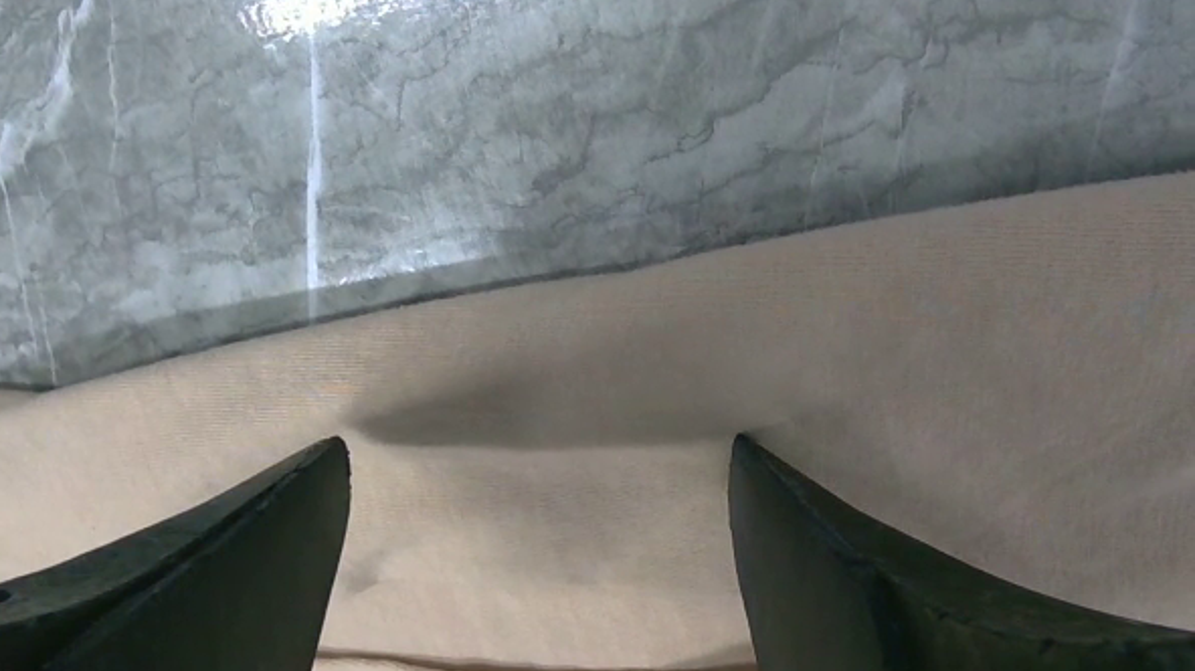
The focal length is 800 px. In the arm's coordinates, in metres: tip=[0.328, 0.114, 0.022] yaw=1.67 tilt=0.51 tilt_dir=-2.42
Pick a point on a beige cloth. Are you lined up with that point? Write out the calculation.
Beige cloth: at (977, 366)
Going straight down, the gripper lands at: (553, 435)
Offset right in the picture ≈ 0.073 m
Offset up in the picture ≈ 0.025 m
Picture right, in the arm's axes = (cos(yaw), sin(yaw)) = (cos(1.67), sin(1.67)) = (-0.099, 0.995)
Picture up, in the arm's axes = (-sin(yaw), cos(yaw)) = (-0.995, -0.099)
Move = offset right * picture right + offset up * picture up = 0.073 * (-0.099, 0.995) + 0.025 * (-0.995, -0.099) = (-0.032, 0.070) m
Target = tip + move = (0.328, 0.114) + (-0.032, 0.070) = (0.296, 0.184) m
Distance to move = sqrt((-0.032)^2 + 0.070^2) = 0.077 m
Lined up (within 0.02 m)? 0.077 >= 0.02, so no
